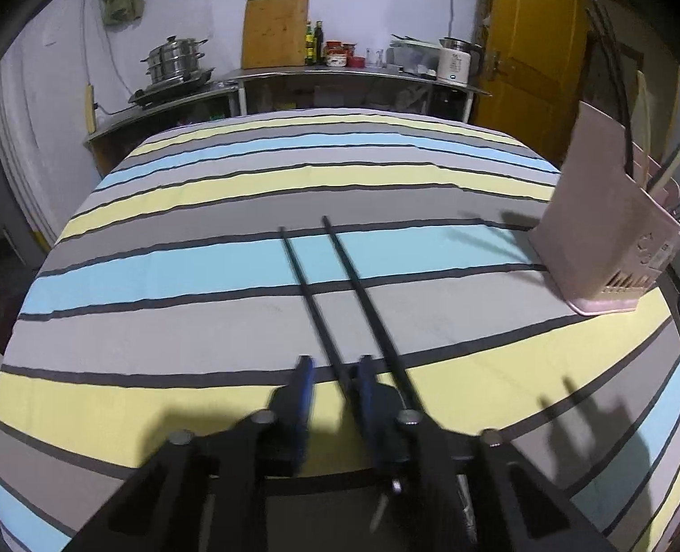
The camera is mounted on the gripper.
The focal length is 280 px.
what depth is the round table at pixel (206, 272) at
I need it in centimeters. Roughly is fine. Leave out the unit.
16
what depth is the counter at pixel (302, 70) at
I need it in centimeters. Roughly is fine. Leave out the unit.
88
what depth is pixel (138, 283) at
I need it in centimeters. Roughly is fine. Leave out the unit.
15
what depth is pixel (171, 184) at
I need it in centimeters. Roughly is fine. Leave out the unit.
24
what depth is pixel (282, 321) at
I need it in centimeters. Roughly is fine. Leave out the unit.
14
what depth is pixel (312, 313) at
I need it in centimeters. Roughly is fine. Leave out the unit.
15
